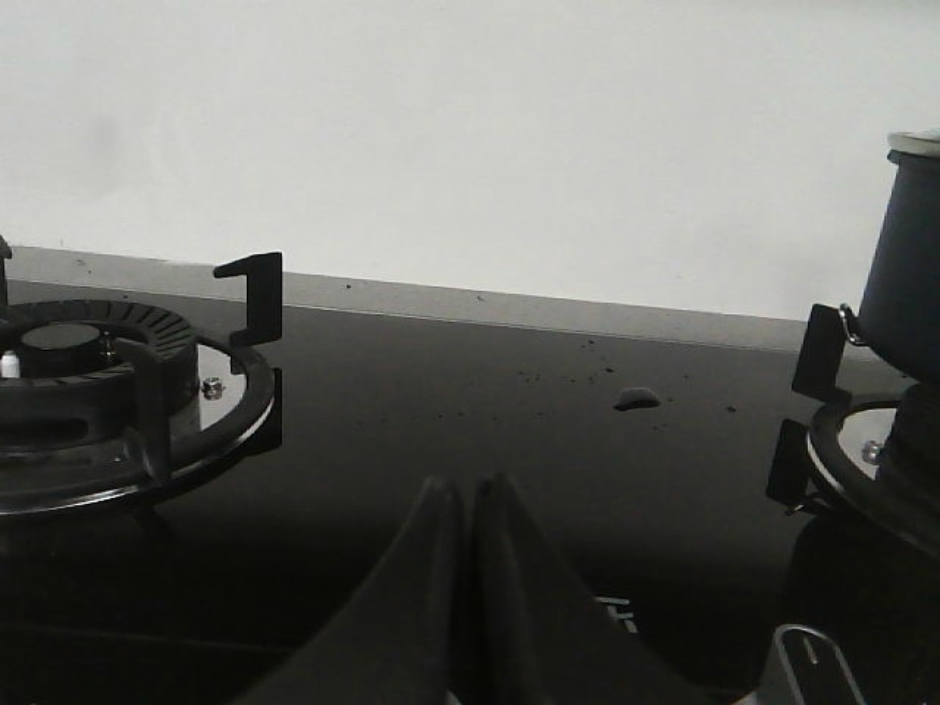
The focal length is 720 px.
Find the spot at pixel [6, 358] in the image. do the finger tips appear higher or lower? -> lower
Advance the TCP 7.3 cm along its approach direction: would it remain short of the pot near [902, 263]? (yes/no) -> yes
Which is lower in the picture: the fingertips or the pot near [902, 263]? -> the fingertips
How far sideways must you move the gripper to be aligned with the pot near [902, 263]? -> right 6.8 in
